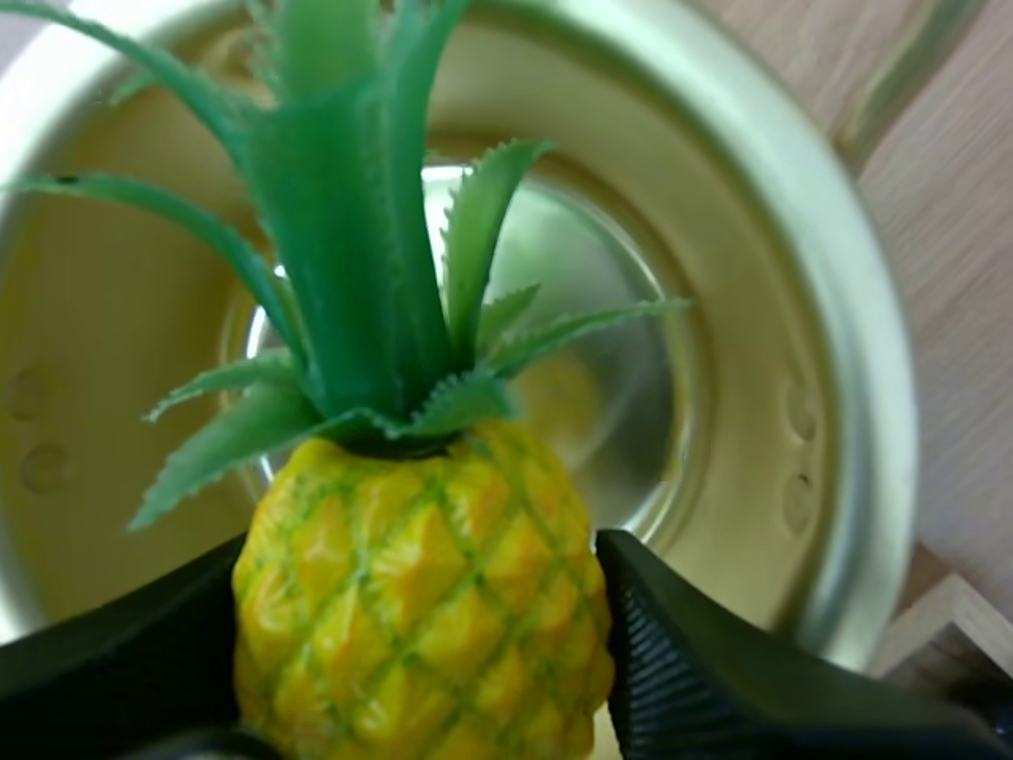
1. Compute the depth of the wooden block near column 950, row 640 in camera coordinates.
Roughly 14.5cm
